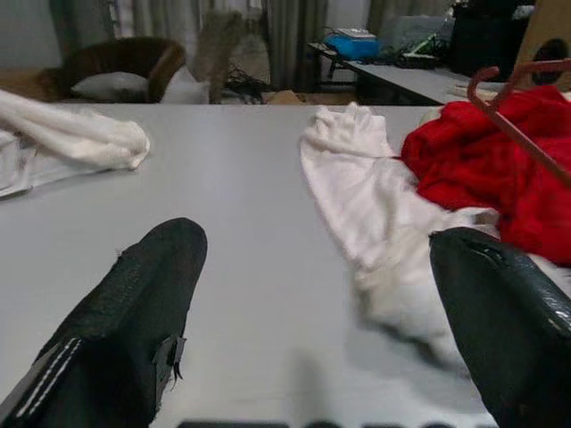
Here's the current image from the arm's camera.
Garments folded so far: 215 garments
(1) Find the depth of the white cloth at column 374, row 215.
Solution: 313 mm
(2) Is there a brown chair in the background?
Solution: Yes, there is.
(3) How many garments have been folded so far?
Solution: 215 garments.
(4) What's the camera's distance to the spot at pixel column 302, row 243?
Solution: 295 mm
(5) In this photo, does the spot at pixel column 477, row 366 lie less than 100 mm from the point the shot was taken from? (Y/N)
Solution: Y
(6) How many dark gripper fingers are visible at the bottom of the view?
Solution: Two.
(7) camera to the spot at pixel column 335, row 233 longer than camera to the spot at pixel column 515, row 291? (Y/N)
Solution: Y
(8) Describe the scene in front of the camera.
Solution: A pale tabletop stretches out ahead, with white fabric on both sides and a bright red pile of fabric at the right. Two dark gripper fingers reach in from the lower corners. Behind the table are a chair with cushions, curtains and a dark desk holding a blue object and other clutter.
